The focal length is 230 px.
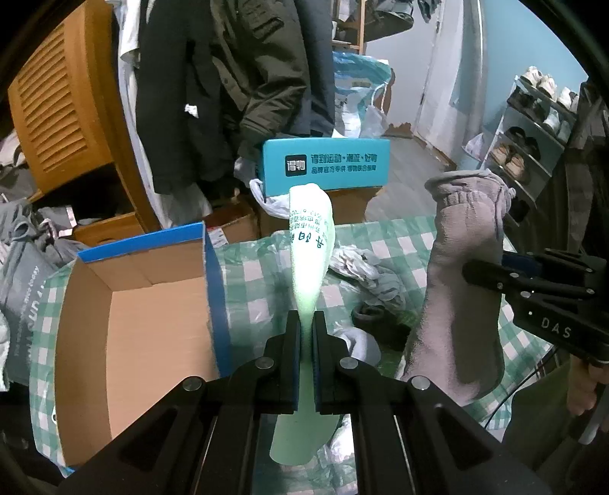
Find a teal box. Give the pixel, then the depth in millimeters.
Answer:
[327,163], 531 millimeters

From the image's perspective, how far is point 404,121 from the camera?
1.545m

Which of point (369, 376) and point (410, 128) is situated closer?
point (369, 376)

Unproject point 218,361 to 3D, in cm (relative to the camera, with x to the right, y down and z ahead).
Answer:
(-7.3, 9.0, 17.6)

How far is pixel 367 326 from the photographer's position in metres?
0.287

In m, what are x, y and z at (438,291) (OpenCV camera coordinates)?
(0.104, 0.027, 0.156)

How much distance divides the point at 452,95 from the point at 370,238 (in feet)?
5.488

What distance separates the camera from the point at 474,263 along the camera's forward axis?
0.455 ft

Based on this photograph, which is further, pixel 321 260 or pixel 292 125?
pixel 292 125

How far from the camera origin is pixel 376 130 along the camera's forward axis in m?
0.565

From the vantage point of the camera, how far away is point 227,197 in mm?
844

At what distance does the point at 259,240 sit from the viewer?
1.249 feet

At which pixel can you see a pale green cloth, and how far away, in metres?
(310, 243), 0.129 metres

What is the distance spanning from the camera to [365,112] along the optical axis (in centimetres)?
52.8

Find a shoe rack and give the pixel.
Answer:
[533, 126]

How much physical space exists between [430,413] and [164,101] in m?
0.608

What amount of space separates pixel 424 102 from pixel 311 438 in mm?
2078

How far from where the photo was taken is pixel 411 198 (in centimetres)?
112.3

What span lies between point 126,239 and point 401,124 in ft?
6.507

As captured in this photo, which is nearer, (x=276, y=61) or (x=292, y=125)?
(x=276, y=61)
